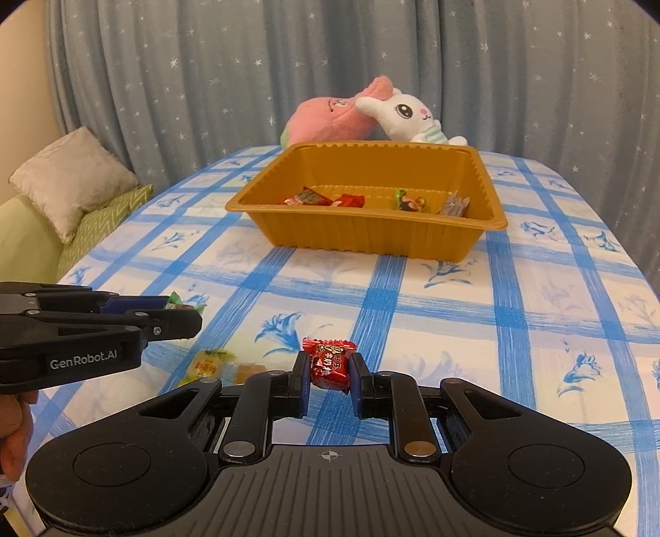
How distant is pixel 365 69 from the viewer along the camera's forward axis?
25.88 inches

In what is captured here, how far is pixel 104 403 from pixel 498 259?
390mm

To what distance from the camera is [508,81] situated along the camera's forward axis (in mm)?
518

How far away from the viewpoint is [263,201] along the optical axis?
340mm

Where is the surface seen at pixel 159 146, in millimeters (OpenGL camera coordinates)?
(-636, 519, -934)

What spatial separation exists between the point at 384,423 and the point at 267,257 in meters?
0.214

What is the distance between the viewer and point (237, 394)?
8.4 centimetres

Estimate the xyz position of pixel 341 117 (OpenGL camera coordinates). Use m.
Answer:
(0.020, 0.296, -0.486)

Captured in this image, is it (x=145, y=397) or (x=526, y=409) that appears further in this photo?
(x=145, y=397)

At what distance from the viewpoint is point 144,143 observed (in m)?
0.915

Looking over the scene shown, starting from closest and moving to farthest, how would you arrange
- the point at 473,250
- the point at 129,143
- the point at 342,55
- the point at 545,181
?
1. the point at 473,250
2. the point at 545,181
3. the point at 342,55
4. the point at 129,143

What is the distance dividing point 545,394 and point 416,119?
42.9cm

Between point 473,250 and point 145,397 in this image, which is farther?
point 473,250

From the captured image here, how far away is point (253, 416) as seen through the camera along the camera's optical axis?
0.068 m

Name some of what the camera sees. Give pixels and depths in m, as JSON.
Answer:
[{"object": "red wrapped candy", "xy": [329, 363], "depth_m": 0.133}]

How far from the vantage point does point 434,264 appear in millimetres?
289

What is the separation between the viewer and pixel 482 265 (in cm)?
28.1

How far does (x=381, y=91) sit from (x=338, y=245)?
12.83 inches
